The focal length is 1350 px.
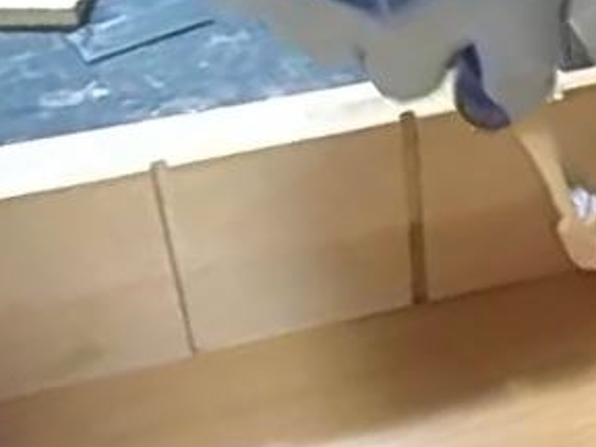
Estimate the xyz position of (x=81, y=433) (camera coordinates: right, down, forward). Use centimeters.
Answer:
(-6.5, 6.4, 43.5)

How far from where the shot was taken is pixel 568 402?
1.366ft

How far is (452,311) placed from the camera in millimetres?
457

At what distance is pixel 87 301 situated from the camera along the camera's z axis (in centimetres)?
42.4

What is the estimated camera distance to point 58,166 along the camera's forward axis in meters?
0.58

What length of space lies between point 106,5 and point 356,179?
0.29 m

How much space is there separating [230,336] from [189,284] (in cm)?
2.9

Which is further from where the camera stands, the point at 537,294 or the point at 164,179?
the point at 537,294

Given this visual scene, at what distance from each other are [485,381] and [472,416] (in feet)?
0.05

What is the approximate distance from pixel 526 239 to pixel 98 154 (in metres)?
0.21

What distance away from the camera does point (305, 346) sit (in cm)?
45.0

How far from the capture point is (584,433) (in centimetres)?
40.7

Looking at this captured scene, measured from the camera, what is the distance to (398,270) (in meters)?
0.45

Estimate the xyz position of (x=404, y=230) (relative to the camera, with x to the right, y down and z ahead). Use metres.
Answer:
(0.035, 0.002, 0.438)

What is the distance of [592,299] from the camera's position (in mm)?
445

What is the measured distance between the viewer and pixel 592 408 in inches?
16.26

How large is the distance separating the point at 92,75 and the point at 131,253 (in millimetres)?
228

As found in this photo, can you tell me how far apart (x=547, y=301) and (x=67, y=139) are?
0.23m

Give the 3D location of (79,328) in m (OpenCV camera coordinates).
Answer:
(-0.066, 0.032, 0.431)
